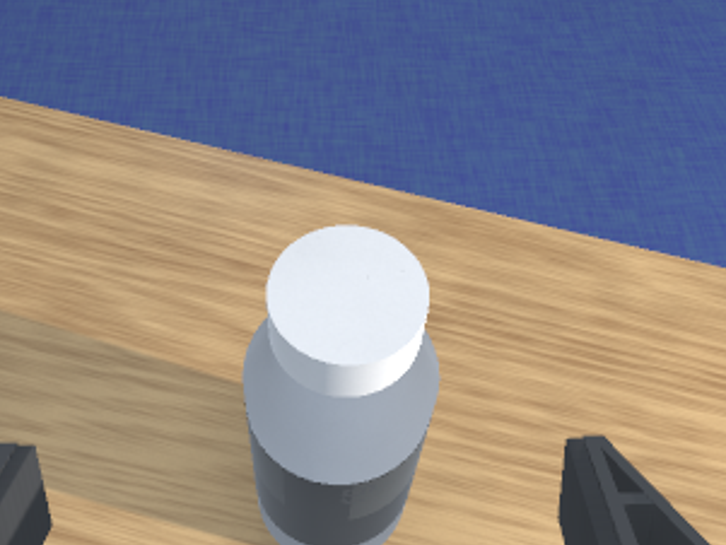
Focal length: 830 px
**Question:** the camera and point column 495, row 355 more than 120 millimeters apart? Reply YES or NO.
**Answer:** YES

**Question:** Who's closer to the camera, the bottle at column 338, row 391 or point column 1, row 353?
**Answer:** the bottle at column 338, row 391

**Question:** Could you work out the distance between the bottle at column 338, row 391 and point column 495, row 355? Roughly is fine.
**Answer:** 122 millimeters

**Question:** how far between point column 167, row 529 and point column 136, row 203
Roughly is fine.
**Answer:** 113 millimeters

